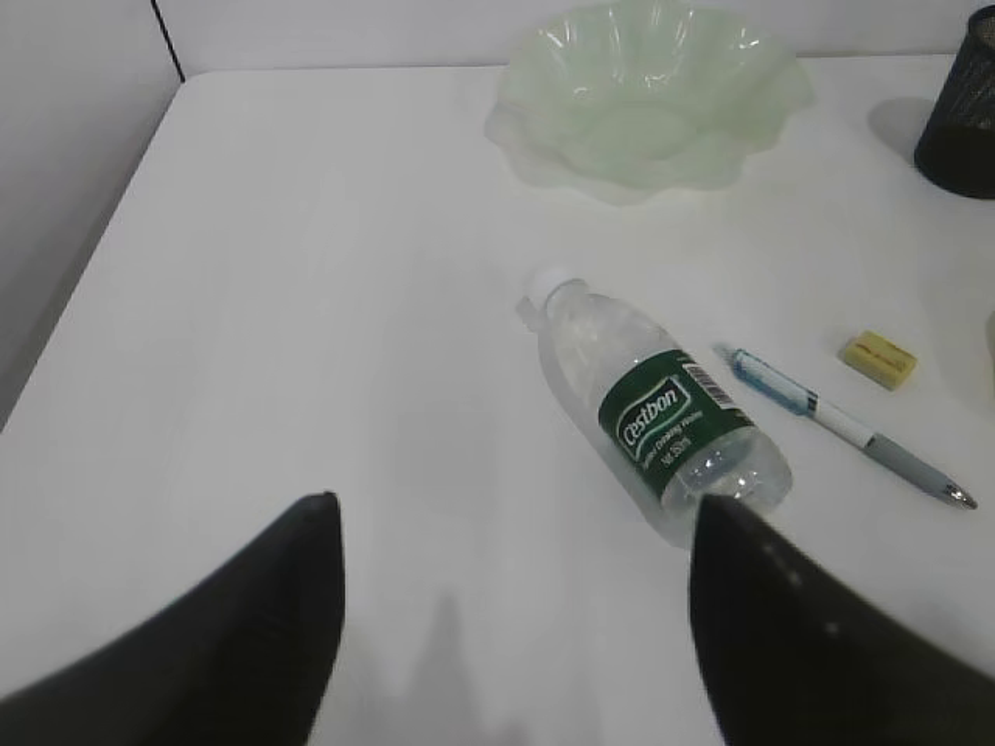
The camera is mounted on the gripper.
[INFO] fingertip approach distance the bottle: 21.4 cm
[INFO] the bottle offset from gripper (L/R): 7.9 cm to the right
